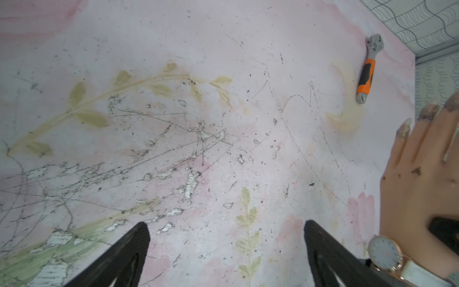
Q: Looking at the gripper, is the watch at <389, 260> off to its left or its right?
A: From the hand's current position, the watch at <389, 260> is to the right.
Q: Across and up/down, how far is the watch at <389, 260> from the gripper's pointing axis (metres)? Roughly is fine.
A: In the gripper's frame, pointing the fingers straight at the watch at <389, 260> calls for a shift of 0.16 metres right and 0.08 metres down.
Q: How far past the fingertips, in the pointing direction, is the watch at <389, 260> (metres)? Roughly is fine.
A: The along-axis distance from the fingertips to the watch at <389, 260> works out to 0.03 metres.
